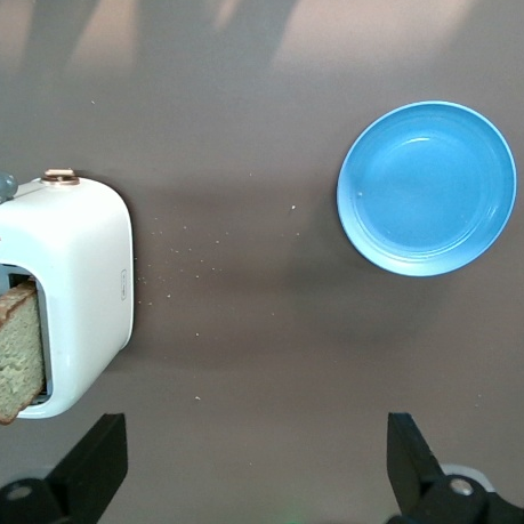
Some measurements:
**Question:** To tow the toaster toward the nearer side edge of the picture, do you pull it right?
**Answer:** No

**Question:** Which side should I shove the blue plate located at (426, 192) from, right or left, so it slides out of the frame across the more distant side edge?
**Answer:** Right

**Question:** In a horizontally flipped print of this photo, which half, right or left, should you tell a friend to check for the toaster?
**Answer:** Right

